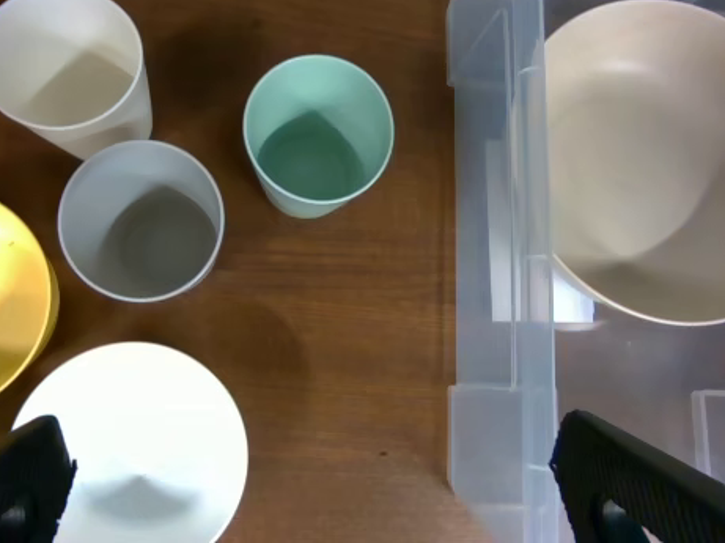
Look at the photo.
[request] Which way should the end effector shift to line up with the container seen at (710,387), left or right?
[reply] right
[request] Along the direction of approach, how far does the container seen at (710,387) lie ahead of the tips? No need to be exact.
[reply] 20 cm
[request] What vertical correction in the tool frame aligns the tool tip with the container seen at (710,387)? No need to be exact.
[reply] 16 cm down
